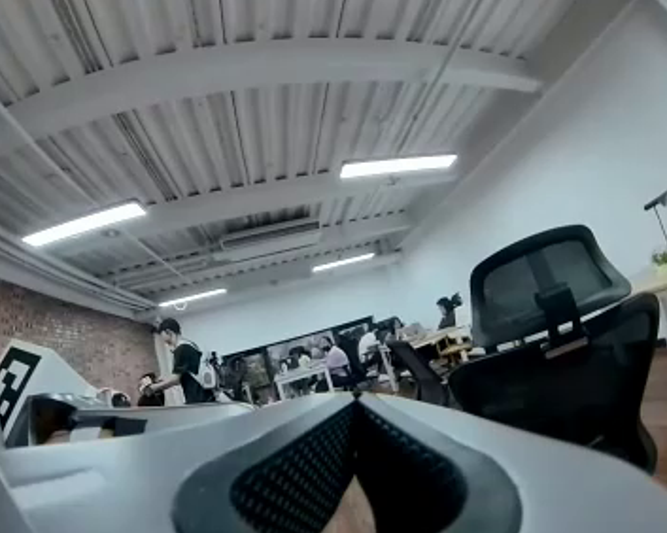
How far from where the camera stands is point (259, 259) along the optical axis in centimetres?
450.1

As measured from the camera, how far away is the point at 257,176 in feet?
9.714

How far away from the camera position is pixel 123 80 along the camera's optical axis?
52.09 inches

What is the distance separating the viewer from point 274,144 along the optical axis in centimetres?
255.0

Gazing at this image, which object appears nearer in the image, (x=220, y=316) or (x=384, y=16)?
(x=384, y=16)

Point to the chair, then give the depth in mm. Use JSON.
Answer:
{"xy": [565, 350], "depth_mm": 432}

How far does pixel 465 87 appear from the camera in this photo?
2339mm

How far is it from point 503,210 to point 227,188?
3218mm

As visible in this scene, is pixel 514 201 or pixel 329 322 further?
pixel 329 322

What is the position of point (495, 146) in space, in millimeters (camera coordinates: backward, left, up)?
(-2794, -1843, 1373)

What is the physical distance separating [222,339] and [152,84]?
3.998 metres

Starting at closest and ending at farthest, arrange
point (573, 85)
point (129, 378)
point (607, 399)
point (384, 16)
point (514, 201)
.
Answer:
point (607, 399), point (384, 16), point (573, 85), point (514, 201), point (129, 378)

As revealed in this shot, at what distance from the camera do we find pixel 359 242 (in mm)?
4735

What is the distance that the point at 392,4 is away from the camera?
144.0 centimetres

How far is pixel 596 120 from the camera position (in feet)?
5.578

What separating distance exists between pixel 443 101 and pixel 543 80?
1.016 metres

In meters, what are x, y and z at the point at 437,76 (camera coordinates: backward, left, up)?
(-1.687, -0.711, 1.339)

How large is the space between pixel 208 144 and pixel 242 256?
1.917 m
